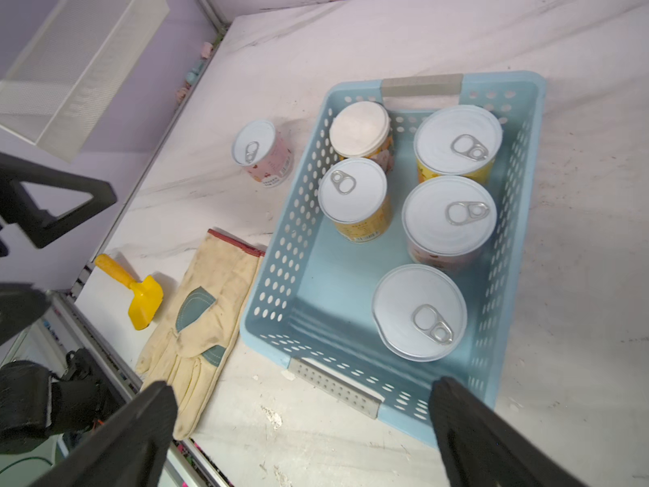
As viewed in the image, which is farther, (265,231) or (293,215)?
(265,231)

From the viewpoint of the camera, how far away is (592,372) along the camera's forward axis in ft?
0.81

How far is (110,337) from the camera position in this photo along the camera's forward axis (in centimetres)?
44.1

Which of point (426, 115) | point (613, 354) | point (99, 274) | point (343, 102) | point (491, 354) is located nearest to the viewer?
point (491, 354)

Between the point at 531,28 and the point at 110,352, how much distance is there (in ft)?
2.47

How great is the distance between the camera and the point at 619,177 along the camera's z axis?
0.28 meters

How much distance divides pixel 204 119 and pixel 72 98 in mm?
218

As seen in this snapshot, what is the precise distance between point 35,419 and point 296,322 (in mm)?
319

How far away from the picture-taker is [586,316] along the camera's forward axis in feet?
0.85

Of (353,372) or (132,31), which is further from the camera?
(132,31)

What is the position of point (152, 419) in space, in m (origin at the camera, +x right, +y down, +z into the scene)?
(-0.054, 0.051, 0.082)

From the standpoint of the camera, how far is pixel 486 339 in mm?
225

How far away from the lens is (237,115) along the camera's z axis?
20.12 inches

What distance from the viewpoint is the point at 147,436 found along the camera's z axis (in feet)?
0.26

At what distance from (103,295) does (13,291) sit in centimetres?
48.1

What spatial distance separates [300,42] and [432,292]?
0.50m

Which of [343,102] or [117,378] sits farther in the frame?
[117,378]

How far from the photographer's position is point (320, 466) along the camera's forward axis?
28.3 cm

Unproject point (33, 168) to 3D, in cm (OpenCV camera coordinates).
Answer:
(-19.2, -4.6, 16.2)

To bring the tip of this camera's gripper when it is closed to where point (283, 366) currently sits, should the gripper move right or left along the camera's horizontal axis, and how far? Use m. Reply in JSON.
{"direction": "left", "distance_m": 0.029}

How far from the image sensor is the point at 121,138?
575mm

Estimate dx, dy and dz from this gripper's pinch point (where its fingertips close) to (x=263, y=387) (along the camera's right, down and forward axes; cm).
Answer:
(-6.7, 11.3, 23.2)

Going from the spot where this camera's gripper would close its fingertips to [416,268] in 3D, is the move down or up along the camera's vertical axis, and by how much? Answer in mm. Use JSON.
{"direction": "up", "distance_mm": 29}

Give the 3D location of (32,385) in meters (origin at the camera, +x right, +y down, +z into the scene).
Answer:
(-0.354, 0.161, 0.301)

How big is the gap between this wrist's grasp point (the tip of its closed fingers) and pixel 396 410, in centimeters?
13.9

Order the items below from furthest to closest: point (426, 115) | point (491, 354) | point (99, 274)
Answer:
point (99, 274) > point (426, 115) > point (491, 354)

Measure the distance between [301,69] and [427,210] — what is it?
0.37 metres
